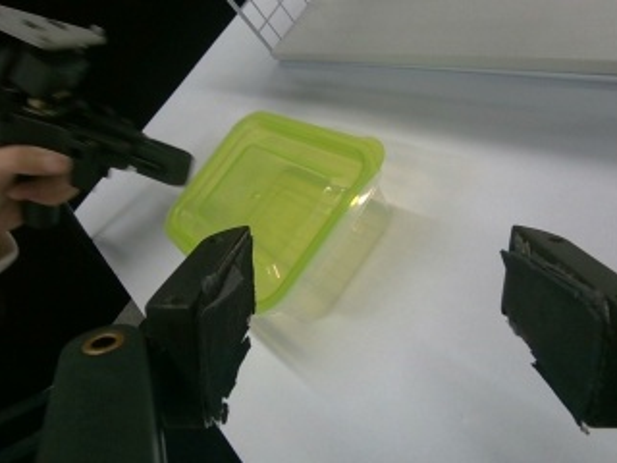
Does the point at column 182, row 184 appear deeper in the image than the point at column 529, row 325?
A) Yes B) No
A
Does the point at column 110, row 195 appear deeper in the image than the point at column 421, row 276?
A) Yes B) No
A
Does the point at column 128, row 352 appear deeper in the image than the point at column 66, row 91?
A) No B) Yes
A
what is distance between the point at column 110, row 195 and the point at column 421, row 276
A) 16 in B) 10 in C) 27 in
A
At what distance from the camera does the point at column 396, row 159 appear?
A) 4 in B) 11 in C) 6 in D) 2 in
B
